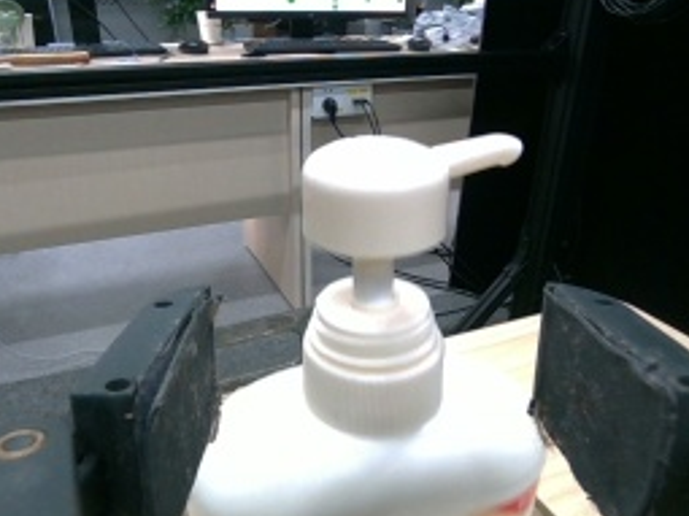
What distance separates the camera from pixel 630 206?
1.225m

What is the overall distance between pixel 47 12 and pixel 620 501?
1.942m

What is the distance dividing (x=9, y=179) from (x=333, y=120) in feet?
2.630

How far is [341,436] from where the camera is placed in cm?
14.3

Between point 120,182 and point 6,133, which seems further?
point 120,182

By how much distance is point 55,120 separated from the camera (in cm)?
133.5

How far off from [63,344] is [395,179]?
173.1cm

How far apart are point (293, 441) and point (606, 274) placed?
130.9cm

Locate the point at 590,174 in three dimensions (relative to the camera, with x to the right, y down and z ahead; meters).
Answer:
(0.535, -0.182, 1.296)

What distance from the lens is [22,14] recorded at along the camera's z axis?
5.160ft

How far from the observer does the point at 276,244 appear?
1.890 m

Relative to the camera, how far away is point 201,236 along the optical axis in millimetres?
2367

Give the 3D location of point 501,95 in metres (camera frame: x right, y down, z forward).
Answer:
(0.331, -0.342, 1.264)

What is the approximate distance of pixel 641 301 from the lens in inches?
48.95

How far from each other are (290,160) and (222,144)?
0.624ft

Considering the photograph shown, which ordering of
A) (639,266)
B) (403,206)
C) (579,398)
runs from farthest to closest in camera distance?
1. (639,266)
2. (403,206)
3. (579,398)

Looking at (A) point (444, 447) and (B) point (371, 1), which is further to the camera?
(B) point (371, 1)

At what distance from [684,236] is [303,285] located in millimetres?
1007

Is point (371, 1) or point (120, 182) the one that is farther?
point (371, 1)

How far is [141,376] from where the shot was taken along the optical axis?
7.2 cm

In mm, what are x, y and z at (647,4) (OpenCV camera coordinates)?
(532, -447, 1058)

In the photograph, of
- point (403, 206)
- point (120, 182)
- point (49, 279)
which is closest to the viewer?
point (403, 206)

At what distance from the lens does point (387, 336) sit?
13.5 centimetres
